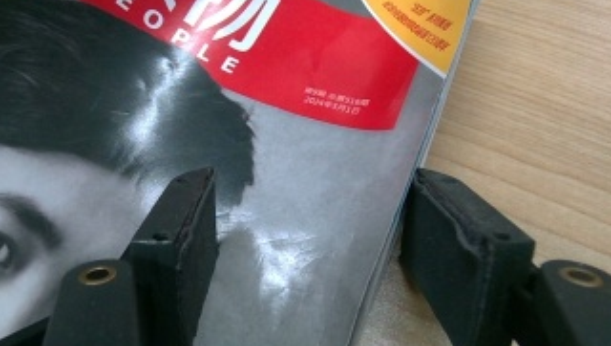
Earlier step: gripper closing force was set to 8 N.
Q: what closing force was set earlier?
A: The closing force was set to 8 N.
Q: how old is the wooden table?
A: Can't tell from the photo
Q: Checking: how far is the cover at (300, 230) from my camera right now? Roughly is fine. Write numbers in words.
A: nine centimetres
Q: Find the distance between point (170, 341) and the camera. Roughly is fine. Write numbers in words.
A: six centimetres
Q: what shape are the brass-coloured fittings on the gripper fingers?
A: Round, ring-like
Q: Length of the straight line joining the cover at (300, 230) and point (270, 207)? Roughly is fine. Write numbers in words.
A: one centimetre
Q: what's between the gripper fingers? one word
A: Magazine
